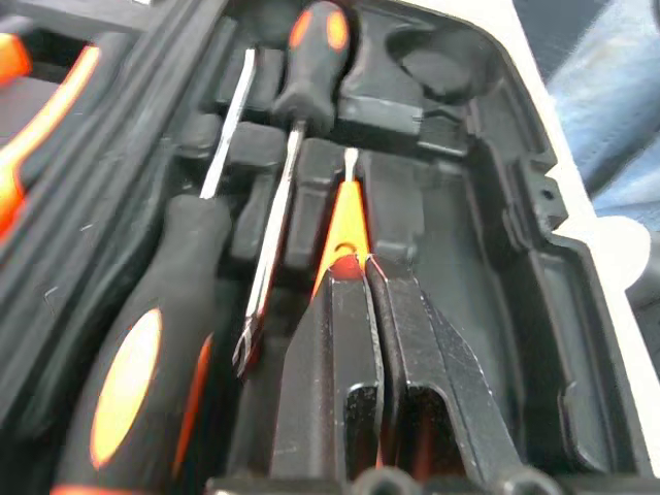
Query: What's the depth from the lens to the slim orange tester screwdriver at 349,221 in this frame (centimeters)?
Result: Close to 12 centimeters.
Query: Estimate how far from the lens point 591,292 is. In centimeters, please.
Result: About 12 centimeters.
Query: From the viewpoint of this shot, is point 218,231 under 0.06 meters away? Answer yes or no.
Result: No.
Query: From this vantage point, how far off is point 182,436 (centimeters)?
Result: That's 8 centimeters.
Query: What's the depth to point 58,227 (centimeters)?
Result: It's about 9 centimeters away.
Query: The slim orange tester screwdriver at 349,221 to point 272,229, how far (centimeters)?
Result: approx 2 centimeters
